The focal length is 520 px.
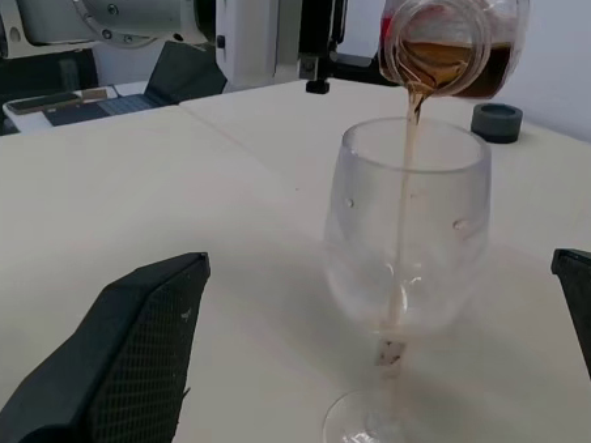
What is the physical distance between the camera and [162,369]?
79 mm

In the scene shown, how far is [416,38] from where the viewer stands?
0.714ft

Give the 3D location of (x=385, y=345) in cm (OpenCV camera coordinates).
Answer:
(4.6, 6.4, 26.3)

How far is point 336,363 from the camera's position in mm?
344

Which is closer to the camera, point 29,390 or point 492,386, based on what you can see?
point 29,390

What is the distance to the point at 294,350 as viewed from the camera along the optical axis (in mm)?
356

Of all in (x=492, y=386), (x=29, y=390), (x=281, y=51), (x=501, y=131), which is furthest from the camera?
(x=501, y=131)

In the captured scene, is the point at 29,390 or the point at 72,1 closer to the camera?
the point at 29,390

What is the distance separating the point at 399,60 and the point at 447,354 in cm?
21.5

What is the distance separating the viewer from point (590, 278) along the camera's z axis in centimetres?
8.8

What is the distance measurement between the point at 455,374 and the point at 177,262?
11.27 inches

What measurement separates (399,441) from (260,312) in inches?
5.60

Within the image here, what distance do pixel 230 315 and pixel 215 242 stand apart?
0.339ft

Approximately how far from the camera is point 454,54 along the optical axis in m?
0.22

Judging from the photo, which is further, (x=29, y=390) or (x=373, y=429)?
(x=373, y=429)

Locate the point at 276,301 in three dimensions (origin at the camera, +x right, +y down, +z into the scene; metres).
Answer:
(-0.014, 0.061, 0.400)

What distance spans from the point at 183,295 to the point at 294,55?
0.583 ft

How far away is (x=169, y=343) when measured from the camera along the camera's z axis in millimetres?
82

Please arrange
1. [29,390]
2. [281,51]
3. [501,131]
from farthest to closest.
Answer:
1. [501,131]
2. [281,51]
3. [29,390]

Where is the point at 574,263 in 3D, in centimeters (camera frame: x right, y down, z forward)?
(5.3, 0.8, 9.4)

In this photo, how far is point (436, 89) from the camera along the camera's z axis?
8.84 inches

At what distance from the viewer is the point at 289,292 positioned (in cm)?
41.0

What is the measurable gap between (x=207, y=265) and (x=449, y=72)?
0.16 meters
